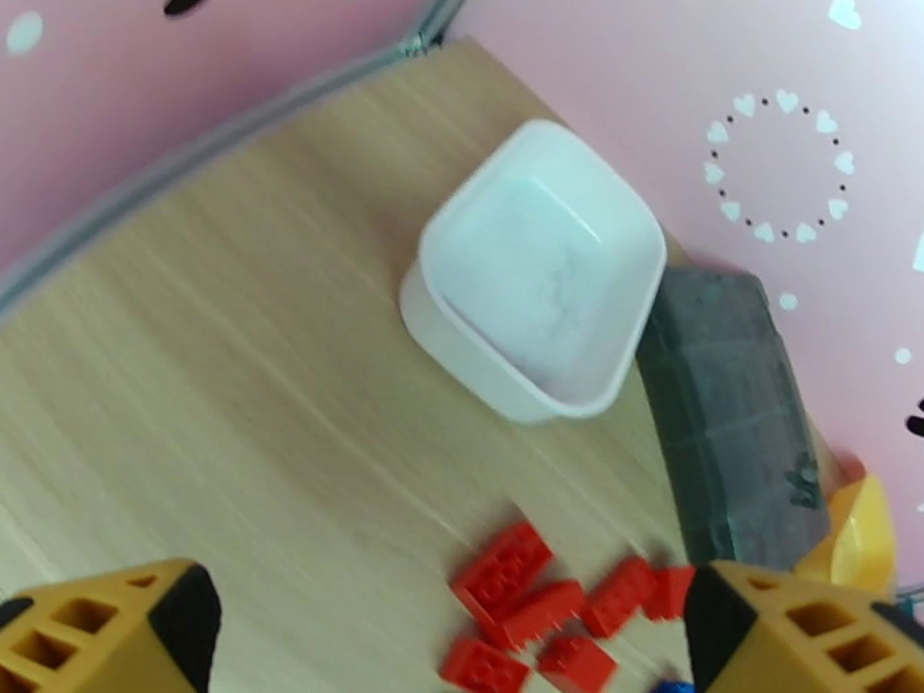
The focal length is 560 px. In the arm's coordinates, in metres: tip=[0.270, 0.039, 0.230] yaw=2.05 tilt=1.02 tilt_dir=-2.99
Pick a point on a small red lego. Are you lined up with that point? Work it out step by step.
Small red lego: pixel (492, 676)
Going straight down, the gripper lands at: (257, 578)
Error right in the picture ≈ 0.135 m
Error up in the picture ≈ -0.057 m
Picture right, in the arm's axes = (cos(yaw), sin(yaw)) = (cos(2.05), sin(2.05)) = (-0.461, 0.887)
Picture up, in the arm's axes = (-sin(yaw), cos(yaw)) = (-0.887, -0.461)
Move = error right * picture right + error up * picture up = 0.135 * (-0.461, 0.887) + (-0.057) * (-0.887, -0.461) = (-0.012, 0.146) m
Goal = tip + move = (0.270, 0.039) + (-0.012, 0.146) = (0.258, 0.185) m
Length of the move = sqrt((-0.012)^2 + 0.146^2) = 0.146 m
Lined up (within 0.02 m)? 0.146 >= 0.02, so no
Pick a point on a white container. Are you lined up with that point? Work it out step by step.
White container: pixel (529, 286)
Going straight down, the gripper lands at: (257, 578)
Error right in the picture ≈ 0.188 m
Error up in the picture ≈ 0.231 m
Picture right, in the arm's axes = (cos(yaw), sin(yaw)) = (cos(2.05), sin(2.05)) = (-0.461, 0.887)
Picture up, in the arm's axes = (-sin(yaw), cos(yaw)) = (-0.887, -0.461)
Move = error right * picture right + error up * picture up = 0.188 * (-0.461, 0.887) + 0.231 * (-0.887, -0.461) = (-0.292, 0.060) m
Goal = tip + move = (0.270, 0.039) + (-0.292, 0.060) = (-0.022, 0.099) m
Length of the move = sqrt((-0.292)^2 + 0.060^2) = 0.298 m
Lined up (within 0.02 m)? 0.298 >= 0.02, so no
